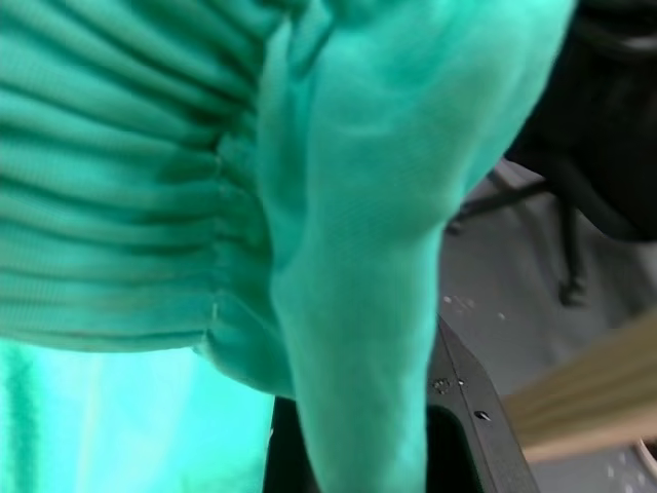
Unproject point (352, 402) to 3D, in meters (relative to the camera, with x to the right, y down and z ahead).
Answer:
(0.005, 0.029, 0.077)

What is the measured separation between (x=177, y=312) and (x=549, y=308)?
103.9 centimetres

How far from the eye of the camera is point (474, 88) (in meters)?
0.070

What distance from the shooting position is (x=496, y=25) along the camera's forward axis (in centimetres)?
6.7

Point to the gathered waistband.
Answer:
(124,206)

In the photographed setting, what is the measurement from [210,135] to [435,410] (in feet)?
0.198

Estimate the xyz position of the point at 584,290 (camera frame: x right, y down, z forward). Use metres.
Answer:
(0.633, 0.105, 0.991)

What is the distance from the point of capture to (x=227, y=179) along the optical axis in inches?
2.92

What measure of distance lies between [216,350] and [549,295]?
105.6cm

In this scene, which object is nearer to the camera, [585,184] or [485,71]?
[485,71]

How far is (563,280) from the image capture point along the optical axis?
99.7 centimetres

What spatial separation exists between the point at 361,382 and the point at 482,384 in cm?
2.1

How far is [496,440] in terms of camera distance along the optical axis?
0.199 ft

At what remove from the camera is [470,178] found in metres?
0.075

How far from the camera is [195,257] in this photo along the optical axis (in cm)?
7.7

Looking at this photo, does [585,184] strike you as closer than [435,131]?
No

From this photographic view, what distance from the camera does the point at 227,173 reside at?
0.243ft
